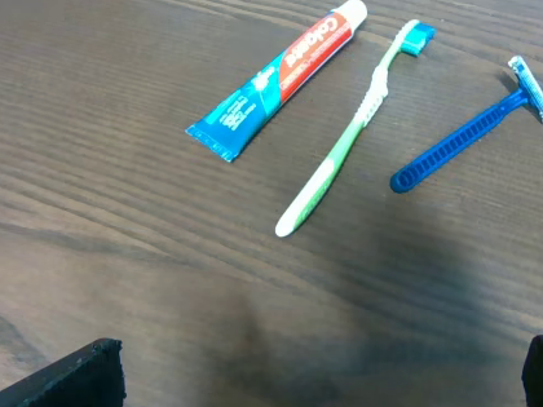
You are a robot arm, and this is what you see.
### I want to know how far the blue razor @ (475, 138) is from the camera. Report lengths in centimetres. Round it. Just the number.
23

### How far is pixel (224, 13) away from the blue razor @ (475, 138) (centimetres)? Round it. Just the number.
20

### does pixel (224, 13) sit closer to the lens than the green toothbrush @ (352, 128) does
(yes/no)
No.

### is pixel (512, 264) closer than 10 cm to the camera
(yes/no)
No.

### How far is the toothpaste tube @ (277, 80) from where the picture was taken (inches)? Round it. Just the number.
10

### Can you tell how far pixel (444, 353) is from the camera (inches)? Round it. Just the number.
7

